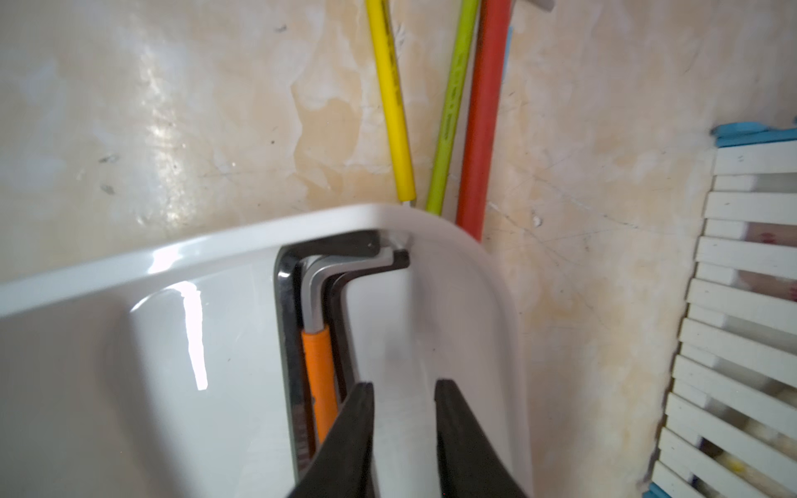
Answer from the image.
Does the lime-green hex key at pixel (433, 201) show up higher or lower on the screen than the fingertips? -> higher
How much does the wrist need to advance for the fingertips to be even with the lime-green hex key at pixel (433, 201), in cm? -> 7.4 cm
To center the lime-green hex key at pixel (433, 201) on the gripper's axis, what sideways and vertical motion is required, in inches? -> right by 0.6 in / up by 1.7 in
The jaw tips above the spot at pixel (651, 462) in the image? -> yes
